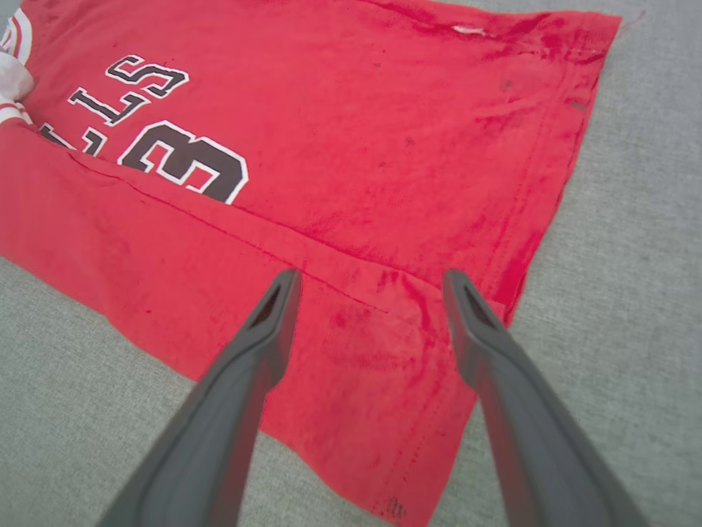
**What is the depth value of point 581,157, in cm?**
Roughly 16.6 cm.

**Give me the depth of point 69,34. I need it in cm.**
Roughly 27.8 cm.

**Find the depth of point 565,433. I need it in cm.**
Roughly 6.0 cm.

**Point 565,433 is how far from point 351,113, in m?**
Roughly 0.179 m.

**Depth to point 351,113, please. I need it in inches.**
Roughly 7.7 in.

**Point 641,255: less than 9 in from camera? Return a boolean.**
True

